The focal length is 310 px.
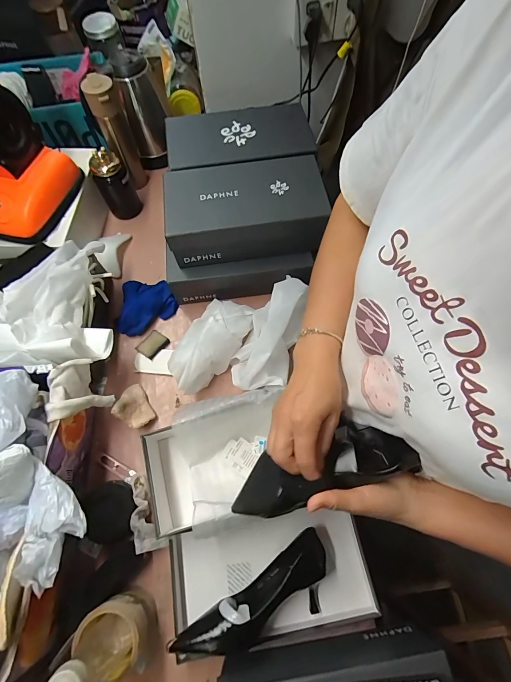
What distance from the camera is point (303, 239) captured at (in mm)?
597

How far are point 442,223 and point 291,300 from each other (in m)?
0.364

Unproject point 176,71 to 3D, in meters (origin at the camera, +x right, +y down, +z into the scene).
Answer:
(-0.232, -0.793, 0.923)

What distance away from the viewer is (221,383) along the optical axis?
0.631 m

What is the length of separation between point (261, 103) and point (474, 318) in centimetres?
78.5

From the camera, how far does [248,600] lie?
1.598 ft

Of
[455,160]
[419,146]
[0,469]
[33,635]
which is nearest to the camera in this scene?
[455,160]

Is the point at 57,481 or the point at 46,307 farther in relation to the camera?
the point at 46,307

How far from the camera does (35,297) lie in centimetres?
52.8

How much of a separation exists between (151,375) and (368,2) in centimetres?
88.9

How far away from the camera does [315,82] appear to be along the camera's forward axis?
0.749m

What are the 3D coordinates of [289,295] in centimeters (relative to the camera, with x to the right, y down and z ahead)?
(6.4, -8.4, 58.5)

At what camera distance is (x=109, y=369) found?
0.651m

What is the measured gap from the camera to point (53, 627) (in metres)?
0.451

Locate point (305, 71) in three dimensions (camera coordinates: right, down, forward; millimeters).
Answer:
(119, -635, 739)

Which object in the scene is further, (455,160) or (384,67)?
(384,67)

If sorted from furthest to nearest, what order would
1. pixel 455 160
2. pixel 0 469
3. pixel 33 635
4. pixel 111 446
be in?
pixel 111 446
pixel 33 635
pixel 0 469
pixel 455 160

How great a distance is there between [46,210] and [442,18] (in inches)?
36.94

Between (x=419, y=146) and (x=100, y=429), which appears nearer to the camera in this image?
(x=419, y=146)

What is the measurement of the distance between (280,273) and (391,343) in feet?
1.332

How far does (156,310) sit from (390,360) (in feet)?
1.756

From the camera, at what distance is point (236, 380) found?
581mm

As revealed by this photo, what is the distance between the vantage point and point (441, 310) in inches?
8.95
